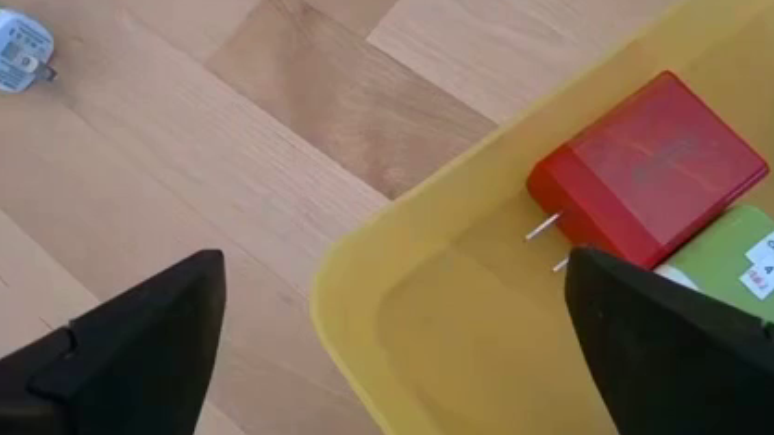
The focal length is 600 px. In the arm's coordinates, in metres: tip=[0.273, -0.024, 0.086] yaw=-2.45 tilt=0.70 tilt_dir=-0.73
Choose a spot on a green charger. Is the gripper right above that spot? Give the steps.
Green charger: at (760, 261)
Going straight down, the gripper lands at: (417, 327)
Offset right in the image ≈ 0.097 m
Offset up in the image ≈ 0.014 m
Image right, in the arm's axes = (cos(yaw), sin(yaw)) = (cos(-2.45), sin(-2.45)) = (-0.770, -0.638)
Image up, in the arm's axes = (-sin(yaw), cos(yaw)) = (0.638, -0.770)
Move = offset right * image right + offset up * image up = 0.097 * (-0.770, -0.638) + 0.014 * (0.638, -0.770) = (-0.066, -0.073) m
Target = tip + move = (0.273, -0.024) + (-0.066, -0.073) = (0.207, -0.097) m
Length of the move = sqrt((-0.066)^2 + (-0.073)^2) = 0.098 m
Lined up (within 0.02 m)? 0.098 >= 0.02, so no
